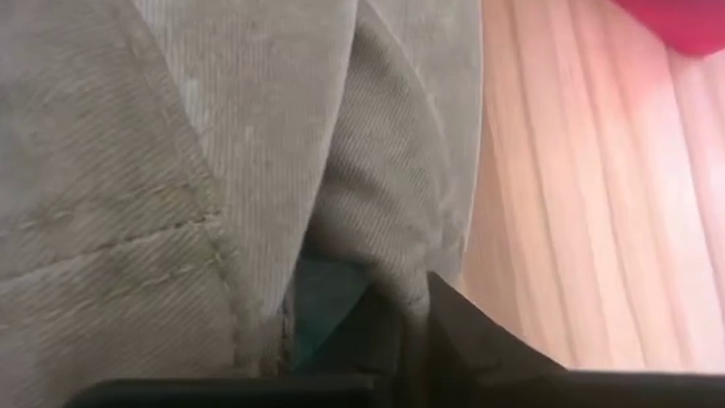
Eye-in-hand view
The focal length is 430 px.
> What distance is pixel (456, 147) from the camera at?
5.0 in
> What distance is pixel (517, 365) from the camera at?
2.4 in
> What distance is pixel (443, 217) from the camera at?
4.4 in
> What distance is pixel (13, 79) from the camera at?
3.1 in
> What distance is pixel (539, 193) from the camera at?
8.4 in
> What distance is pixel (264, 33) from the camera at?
3.6 in
